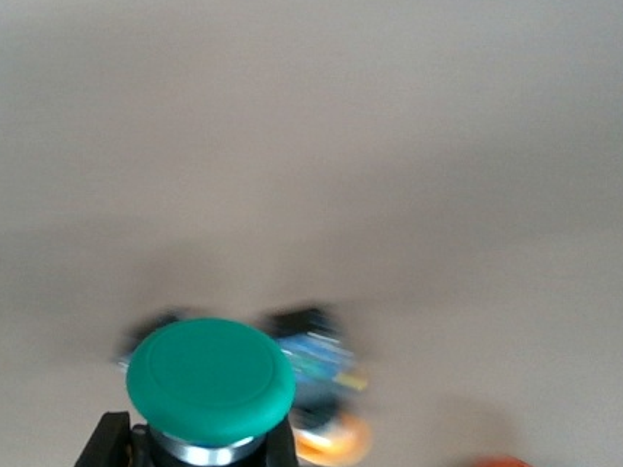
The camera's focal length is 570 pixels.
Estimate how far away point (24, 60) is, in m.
0.24
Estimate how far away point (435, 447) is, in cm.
33.7
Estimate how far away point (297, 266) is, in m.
0.28
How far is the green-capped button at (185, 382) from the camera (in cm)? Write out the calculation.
Physical size ~ 4.0 cm
Endpoints: (127, 382), (293, 382)
Size in pixels = 293 - 127 = 166 px
Distance from the camera = focal length * physical size / size in pixels = 570 * 4.0 / 166 = 13.7 cm
